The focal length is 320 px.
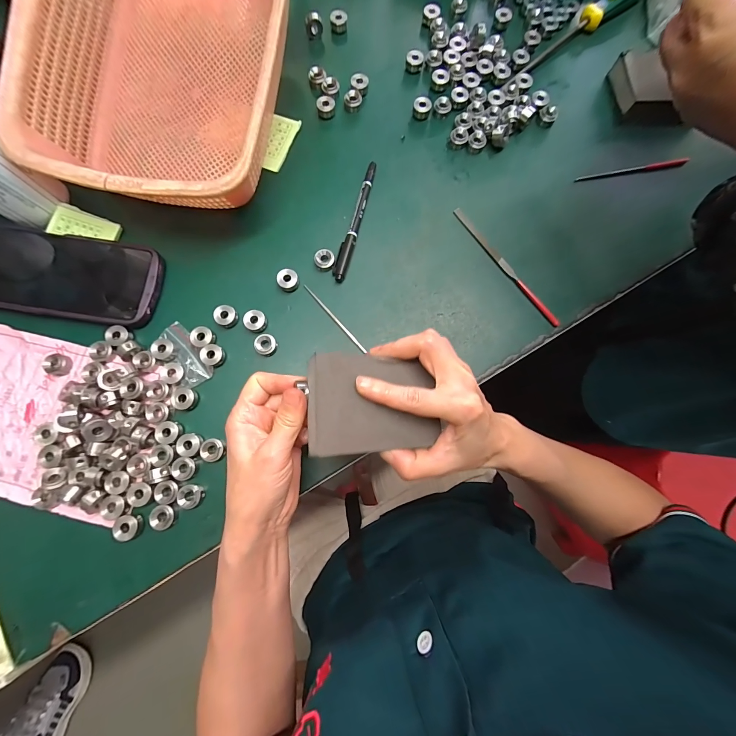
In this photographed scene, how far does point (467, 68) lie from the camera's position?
0.358 metres

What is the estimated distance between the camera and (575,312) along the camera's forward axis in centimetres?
31.4

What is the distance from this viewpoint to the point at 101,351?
0.291 metres

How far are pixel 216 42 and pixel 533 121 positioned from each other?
35.1 cm

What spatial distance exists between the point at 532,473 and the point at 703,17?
1.007 feet

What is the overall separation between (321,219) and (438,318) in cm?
16.0

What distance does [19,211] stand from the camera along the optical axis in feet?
0.963

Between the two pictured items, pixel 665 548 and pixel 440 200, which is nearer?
pixel 665 548

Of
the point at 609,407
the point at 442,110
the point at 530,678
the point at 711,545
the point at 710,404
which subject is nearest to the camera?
the point at 530,678

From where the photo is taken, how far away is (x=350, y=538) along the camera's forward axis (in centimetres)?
43.2

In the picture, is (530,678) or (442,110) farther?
(442,110)

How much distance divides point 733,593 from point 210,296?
0.446 m

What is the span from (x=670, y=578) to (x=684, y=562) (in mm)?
18

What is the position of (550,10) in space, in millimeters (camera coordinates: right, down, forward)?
(215, -422, 373)

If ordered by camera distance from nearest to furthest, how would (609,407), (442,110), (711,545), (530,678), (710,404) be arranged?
(530,678), (711,545), (710,404), (442,110), (609,407)

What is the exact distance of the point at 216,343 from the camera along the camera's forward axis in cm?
30.1

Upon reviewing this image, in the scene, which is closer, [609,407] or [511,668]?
[511,668]

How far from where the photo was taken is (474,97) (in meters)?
0.351

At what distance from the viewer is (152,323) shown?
0.305 metres

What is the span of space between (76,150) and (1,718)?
4.888ft

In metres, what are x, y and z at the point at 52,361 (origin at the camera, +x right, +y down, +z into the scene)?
(-0.286, -0.006, 0.286)

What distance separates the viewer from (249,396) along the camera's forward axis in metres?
0.233

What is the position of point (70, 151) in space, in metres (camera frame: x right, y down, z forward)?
(-0.290, -0.211, 0.308)
